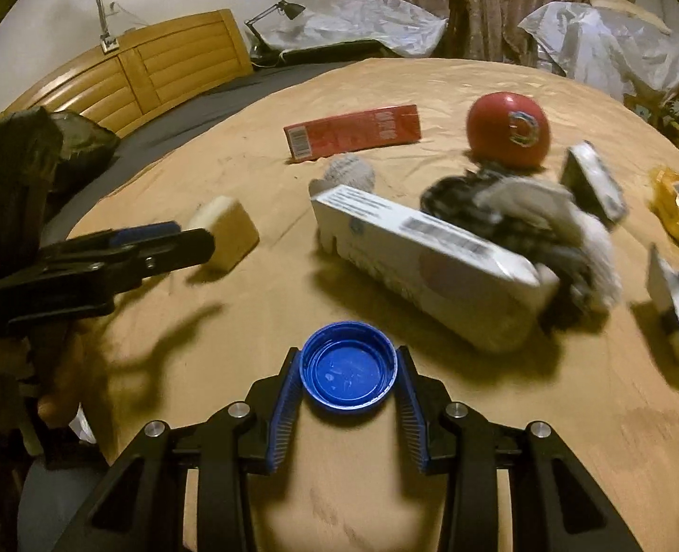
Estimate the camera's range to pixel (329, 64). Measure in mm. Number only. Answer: 1041
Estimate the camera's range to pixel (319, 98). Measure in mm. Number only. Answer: 500
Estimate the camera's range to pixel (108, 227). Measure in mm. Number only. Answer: 294
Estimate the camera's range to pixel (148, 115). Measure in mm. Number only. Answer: 1002
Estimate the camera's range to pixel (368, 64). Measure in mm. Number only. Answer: 858
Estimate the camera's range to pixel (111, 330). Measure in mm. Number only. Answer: 162
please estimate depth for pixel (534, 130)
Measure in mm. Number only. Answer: 161
